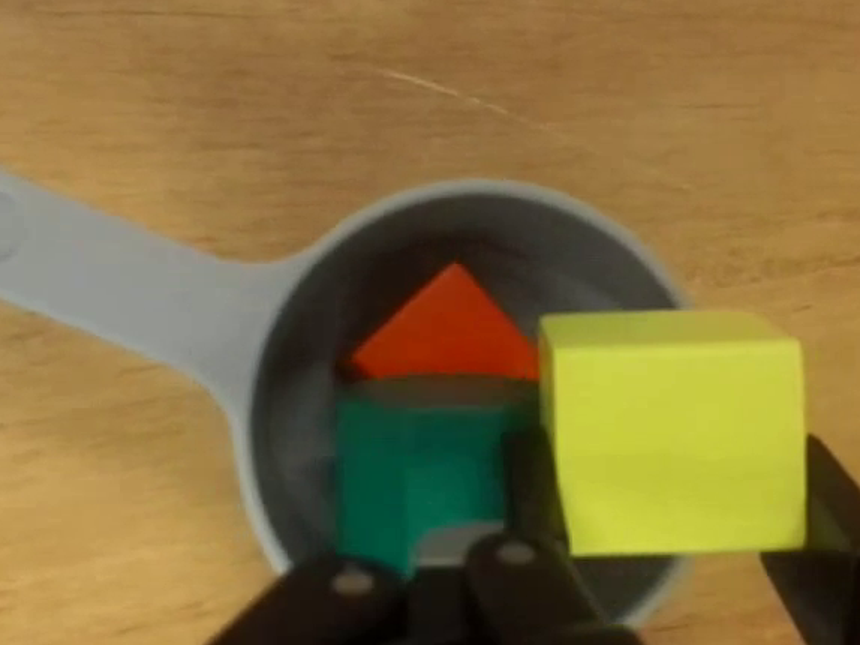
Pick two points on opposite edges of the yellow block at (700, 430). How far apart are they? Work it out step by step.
Actual span ~ 3.6 cm
Endpoints: (550, 436), (803, 427)
Span in pixels = sqrt((803 - 550)**2 + (436 - 427)**2) = 253 px
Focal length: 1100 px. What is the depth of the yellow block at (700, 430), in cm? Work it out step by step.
Distance from the camera = focal length * actual span / span in pixels = 1100 * 3.6 / 253 = 15.7 cm
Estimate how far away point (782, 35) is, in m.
0.265
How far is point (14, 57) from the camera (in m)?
0.225
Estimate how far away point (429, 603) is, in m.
0.125
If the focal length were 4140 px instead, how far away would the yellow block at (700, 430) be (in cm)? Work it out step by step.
Distance from the camera = focal length * actual span / span in pixels = 4140 * 3.6 / 253 = 58.9 cm
